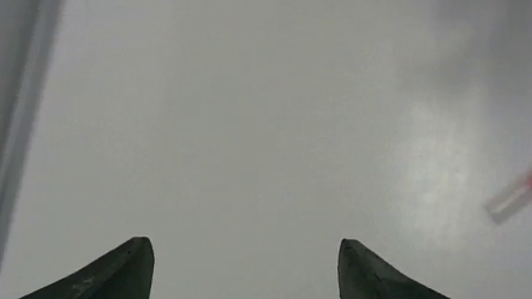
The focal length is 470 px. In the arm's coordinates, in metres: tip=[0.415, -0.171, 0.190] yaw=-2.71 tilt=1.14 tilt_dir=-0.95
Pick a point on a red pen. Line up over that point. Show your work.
Red pen: pixel (531, 185)
Going straight down, the gripper lands at: (353, 277)
Error right in the picture: about 0.113 m
Error up in the picture: about 0.054 m
Picture right, in the arm's axes = (cos(yaw), sin(yaw)) = (cos(-2.71), sin(-2.71)) = (-0.908, -0.418)
Picture up, in the arm's axes = (-sin(yaw), cos(yaw)) = (0.418, -0.908)
Move = error right * picture right + error up * picture up = 0.113 * (-0.908, -0.418) + 0.054 * (0.418, -0.908) = (-0.080, -0.096) m
Goal = tip + move = (0.415, -0.171) + (-0.080, -0.096) = (0.335, -0.267) m
Length of the move = sqrt((-0.080)^2 + (-0.096)^2) = 0.125 m
Lined up already (within 0.02 m)? 0.125 >= 0.02, so no
